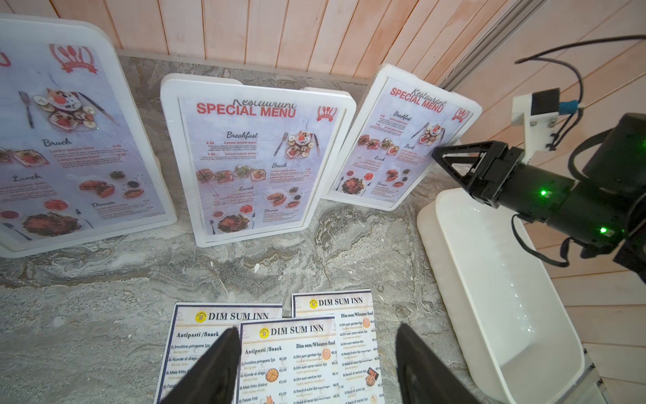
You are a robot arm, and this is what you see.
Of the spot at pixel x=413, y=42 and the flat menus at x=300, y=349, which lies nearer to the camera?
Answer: The flat menus at x=300, y=349 is nearer.
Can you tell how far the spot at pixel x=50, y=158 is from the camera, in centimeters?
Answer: 19.1 cm, roughly.
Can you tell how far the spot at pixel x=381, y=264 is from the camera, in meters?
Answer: I'd estimate 0.410 m.
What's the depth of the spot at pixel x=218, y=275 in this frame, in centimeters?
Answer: Roughly 31.5 cm from the viewpoint.
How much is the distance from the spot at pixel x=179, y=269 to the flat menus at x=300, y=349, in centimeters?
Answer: Roughly 19.4 cm in a straight line.
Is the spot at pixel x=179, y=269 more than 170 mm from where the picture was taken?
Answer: yes
